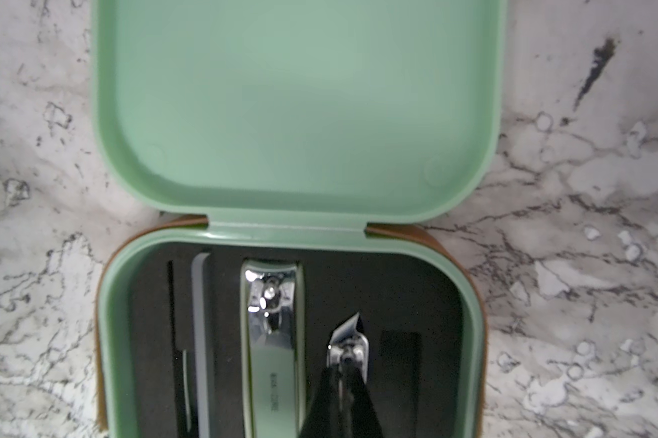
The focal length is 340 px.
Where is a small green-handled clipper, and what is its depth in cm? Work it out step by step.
Pixel: (272, 290)
Opposite edges: (243, 383), (305, 381)
Span in pixels = √((305 - 243)² + (383 - 381)²) = 62 px
True span ≈ 1.8 cm
Depth = focal length × true span / span in pixels = 340 × 1.8 / 62 = 9.9 cm
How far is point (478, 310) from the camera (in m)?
0.090
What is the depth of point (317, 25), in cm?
8.8
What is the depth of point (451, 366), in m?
0.096
